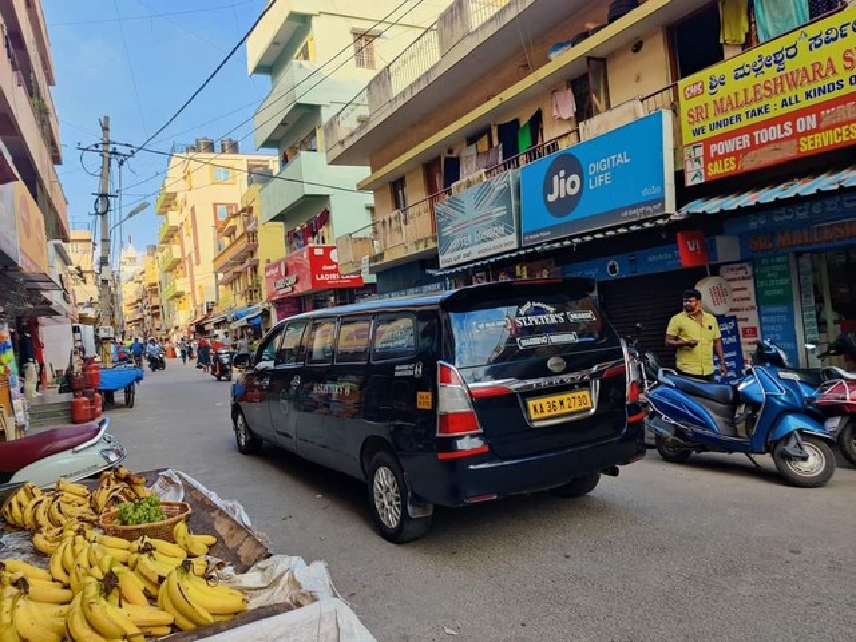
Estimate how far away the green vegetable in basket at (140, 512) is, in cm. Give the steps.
Endpoints: (116, 520), (162, 507)
Real span ≈ 27.7 cm
Span in pixels = sqrt((162 - 116)^2 + (520 - 507)^2) = 48 px
Focal length ≈ 610 px
Distance from the camera = focal length * real span / span in pixels = 610 * 27.7 / 48 = 352.0 cm
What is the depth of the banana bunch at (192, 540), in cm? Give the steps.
Endpoints: (172, 530), (209, 550)
Real span ≈ 23.0 cm
Span in pixels = sqrt((209 - 172)^2 + (550 - 530)^2) = 42 px
Distance from the camera = focal length * real span / span in pixels = 610 * 23.0 / 42 = 334.0 cm
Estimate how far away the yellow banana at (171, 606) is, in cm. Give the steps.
Endpoints: (161, 585), (194, 629)
Real span ≈ 20.3 cm
Span in pixels = sqrt((194 - 161)^2 + (629 - 585)^2) = 55 px
Distance from the camera = focal length * real span / span in pixels = 610 * 20.3 / 55 = 225.1 cm
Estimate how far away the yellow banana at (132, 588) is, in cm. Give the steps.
Endpoints: (122, 565), (139, 606)
Real span ≈ 17.6 cm
Span in pixels = sqrt((139 - 122)^2 + (606 - 565)^2) = 44 px
Distance from the camera = focal length * real span / span in pixels = 610 * 17.6 / 44 = 244.0 cm
